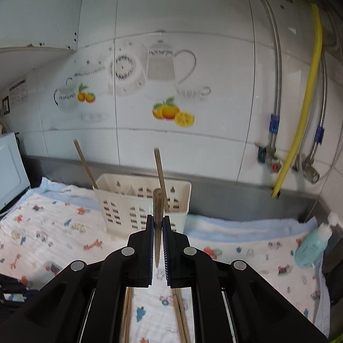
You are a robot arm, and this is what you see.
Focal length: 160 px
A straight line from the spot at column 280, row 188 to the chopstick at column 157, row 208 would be 42 cm long.
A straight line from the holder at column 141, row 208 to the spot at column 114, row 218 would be 8 cm long.
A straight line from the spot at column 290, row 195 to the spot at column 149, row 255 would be 46 cm long.
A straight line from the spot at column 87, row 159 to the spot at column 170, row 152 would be 27 cm long.
